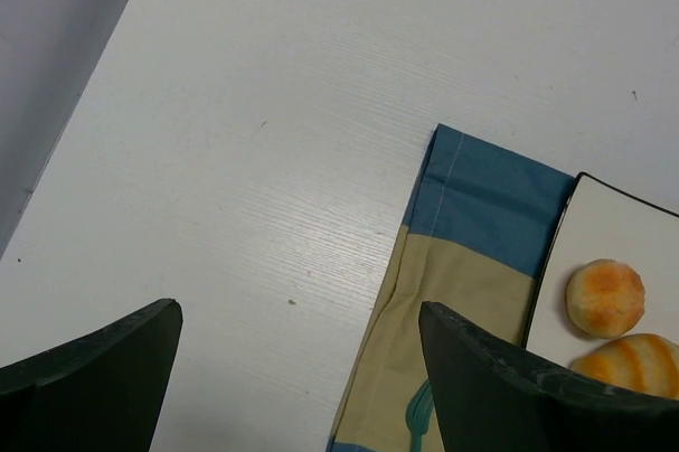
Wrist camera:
How far should the hand move laterally to line up with the teal fork, in cm? No need to be exact. Say it as you would aloud.
right: ten centimetres

find the forward offset of the white square plate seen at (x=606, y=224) from the fingertips along the gripper's pointing direction
Give it in cm. No need to be exact. Say it as you would aloud.
twenty-one centimetres

Euclidean distance, fingertips → the sesame bun seen at (x=604, y=291), in cm? No need to be exact. Say it as you would aloud.
thirty-three centimetres

